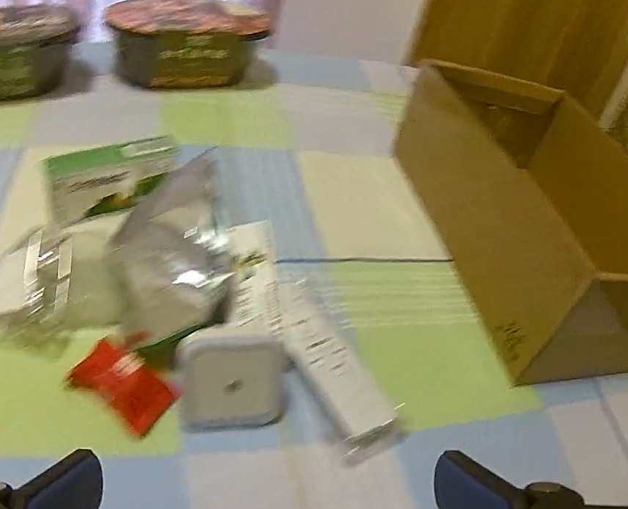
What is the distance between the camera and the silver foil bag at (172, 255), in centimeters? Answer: 36.2 cm
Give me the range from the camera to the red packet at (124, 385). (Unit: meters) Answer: 0.328 m
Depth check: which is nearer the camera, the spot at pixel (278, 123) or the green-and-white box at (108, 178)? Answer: The green-and-white box at (108, 178)
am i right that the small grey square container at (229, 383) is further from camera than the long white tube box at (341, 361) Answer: No
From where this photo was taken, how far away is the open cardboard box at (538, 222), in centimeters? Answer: 40.1 cm
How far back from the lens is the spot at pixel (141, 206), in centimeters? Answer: 40.6 cm
